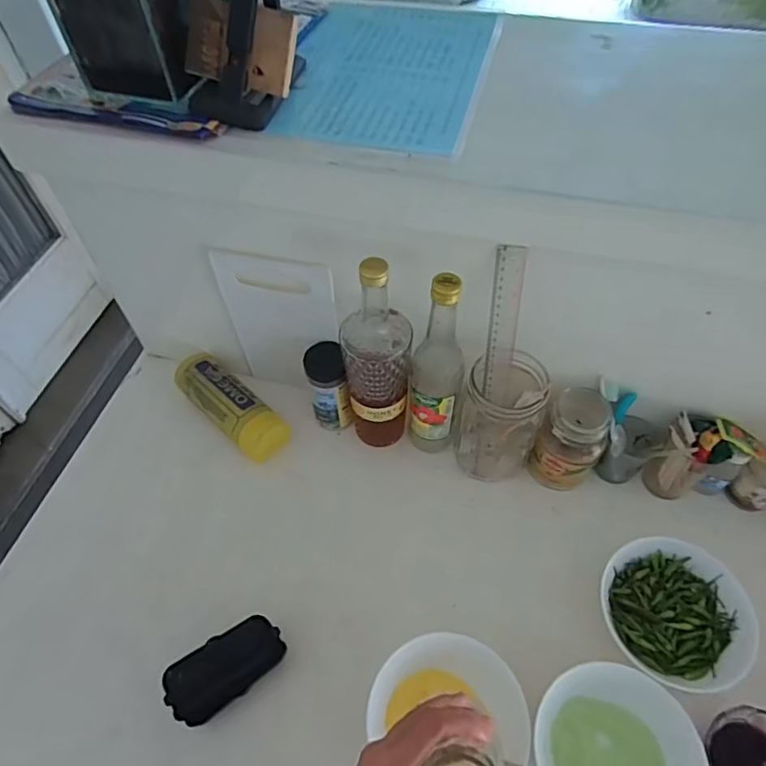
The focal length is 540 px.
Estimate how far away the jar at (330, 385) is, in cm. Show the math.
Opposite edges: (319, 341), (336, 430)
Actual span ≈ 11.5 cm
Apparent span = √((336 - 319)² + (430 - 341)²) = 91 px
Depth = focal length × actual span / apparent span = 540 × 11.5 / 91 = 68.2 cm
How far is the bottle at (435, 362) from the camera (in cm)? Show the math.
Opposite edges: (450, 272), (428, 452)
Actual span ≈ 20.3 cm
Apparent span = √((450 - 428)² + (452 - 272)²) = 181 px
Depth = focal length × actual span / apparent span = 540 × 20.3 / 181 = 60.6 cm
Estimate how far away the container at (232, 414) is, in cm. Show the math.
Opposite edges: (184, 358), (278, 452)
Actual span ≈ 17.5 cm
Apparent span = √((278 - 184)² + (452 - 358)²) = 133 px
Depth = focal length × actual span / apparent span = 540 × 17.5 / 133 = 71.1 cm
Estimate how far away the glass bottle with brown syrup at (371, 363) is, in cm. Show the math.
Opposite edges: (376, 256), (376, 447)
Actual span ≈ 21.6 cm
Apparent span = 447 - 256 = 191 px
Depth = focal length × actual span / apparent span = 540 × 21.6 / 191 = 61.1 cm
